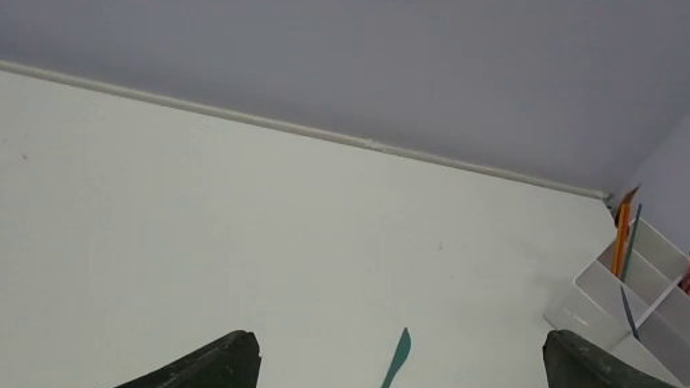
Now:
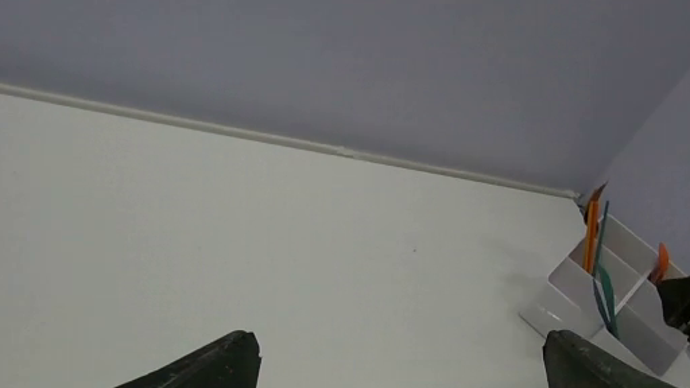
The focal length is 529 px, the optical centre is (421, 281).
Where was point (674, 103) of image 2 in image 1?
out of view
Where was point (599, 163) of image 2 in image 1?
[631, 164]
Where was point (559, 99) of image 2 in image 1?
[594, 97]
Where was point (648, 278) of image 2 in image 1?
[679, 284]
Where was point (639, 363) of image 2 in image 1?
[665, 370]
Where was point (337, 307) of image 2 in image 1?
[361, 303]
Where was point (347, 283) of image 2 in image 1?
[371, 279]
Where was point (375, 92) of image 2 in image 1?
[406, 86]
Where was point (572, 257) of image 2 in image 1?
[600, 261]
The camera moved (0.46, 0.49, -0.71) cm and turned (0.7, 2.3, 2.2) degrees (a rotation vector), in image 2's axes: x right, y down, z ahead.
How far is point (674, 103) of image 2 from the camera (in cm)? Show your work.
Same point in image 1: out of view, so can't triangulate
Estimated depth ≈ 96.7 cm
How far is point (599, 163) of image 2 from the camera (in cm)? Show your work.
Same point in image 1: (631, 164)
Lens distortion: small
With the camera's turn undone = (631, 164) rotated by (-0.7, -2.3, -2.2) degrees = (602, 165)
Shift in x = 602 - 599 = 3 px, too small to triangulate
Estimated depth ≈ 107.1 cm
